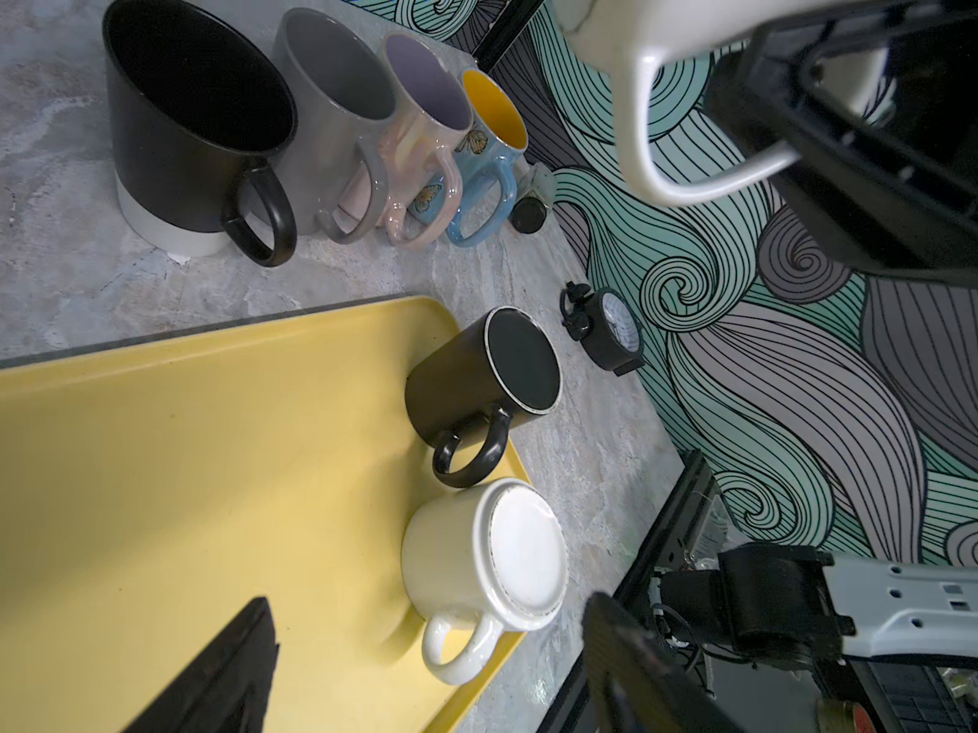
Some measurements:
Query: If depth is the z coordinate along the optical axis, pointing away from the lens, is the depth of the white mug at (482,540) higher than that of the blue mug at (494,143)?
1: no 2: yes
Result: 1
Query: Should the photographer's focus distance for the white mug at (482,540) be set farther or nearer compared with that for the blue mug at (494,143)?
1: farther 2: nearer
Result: 2
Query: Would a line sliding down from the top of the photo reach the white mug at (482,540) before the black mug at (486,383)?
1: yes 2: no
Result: 2
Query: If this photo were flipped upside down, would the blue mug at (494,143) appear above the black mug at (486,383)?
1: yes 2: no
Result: 2
